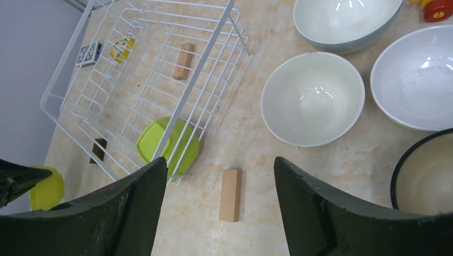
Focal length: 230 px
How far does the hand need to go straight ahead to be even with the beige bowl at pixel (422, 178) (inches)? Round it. 1 in
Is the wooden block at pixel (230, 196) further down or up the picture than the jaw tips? Down
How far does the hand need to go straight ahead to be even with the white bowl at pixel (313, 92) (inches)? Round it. 7 in
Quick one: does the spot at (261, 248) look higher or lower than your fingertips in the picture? Lower
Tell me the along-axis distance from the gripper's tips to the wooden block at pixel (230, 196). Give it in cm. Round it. 6 cm
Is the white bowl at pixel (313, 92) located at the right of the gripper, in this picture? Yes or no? Yes
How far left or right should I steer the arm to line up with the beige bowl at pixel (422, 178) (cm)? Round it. Right: 20 cm
